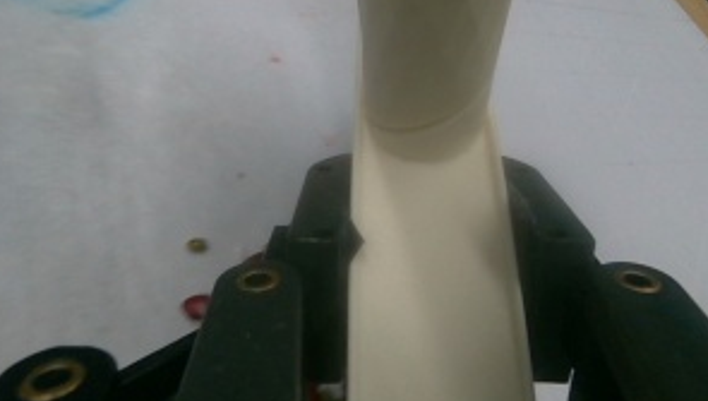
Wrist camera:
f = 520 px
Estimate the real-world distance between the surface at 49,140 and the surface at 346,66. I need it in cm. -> 11.3 centimeters
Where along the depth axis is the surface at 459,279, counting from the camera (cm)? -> 8.3 centimeters
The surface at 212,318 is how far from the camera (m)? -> 0.067 meters
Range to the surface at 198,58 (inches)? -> 7.7 inches
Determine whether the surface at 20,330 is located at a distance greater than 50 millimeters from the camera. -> Yes
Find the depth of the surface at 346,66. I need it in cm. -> 21.9 centimeters
